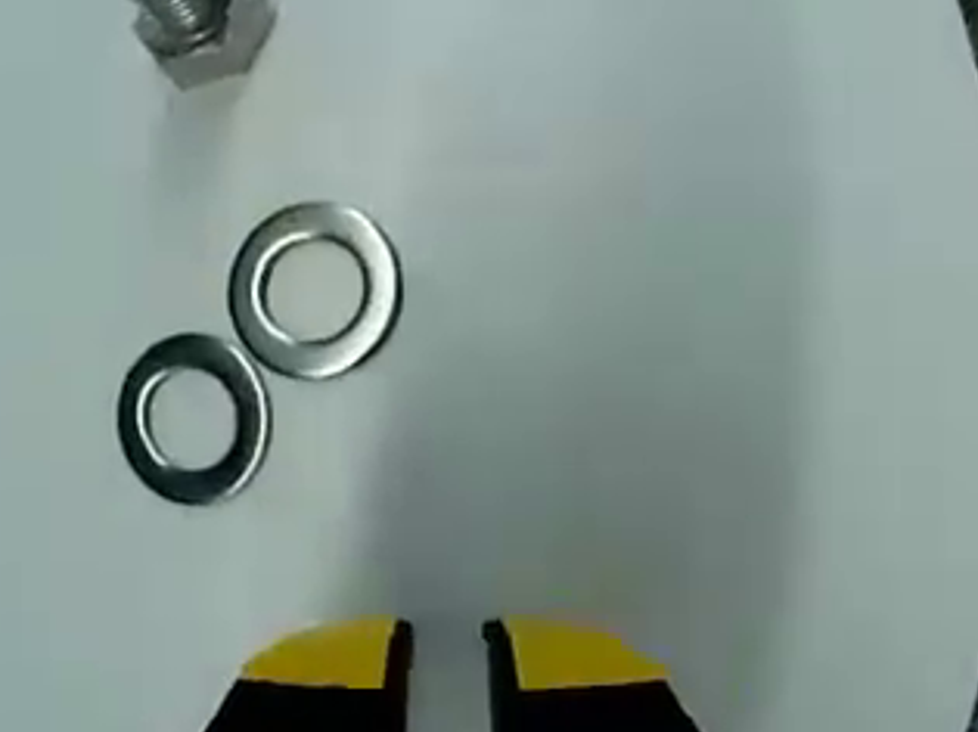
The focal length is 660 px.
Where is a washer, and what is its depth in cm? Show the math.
Position in the image: (312, 221)
Edge pixels: (315, 203), (315, 376)
Size in pixels = 376 - 203 = 173 px
Real size: about 3.8 cm
Distance from the camera = focal length * real size / size in pixels = 660 * 3.8 / 173 = 14.5 cm
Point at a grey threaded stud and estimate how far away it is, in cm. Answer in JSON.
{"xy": [200, 23], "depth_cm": 13.5}
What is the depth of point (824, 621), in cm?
12.4
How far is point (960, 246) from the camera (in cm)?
13.2
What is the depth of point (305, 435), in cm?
13.6
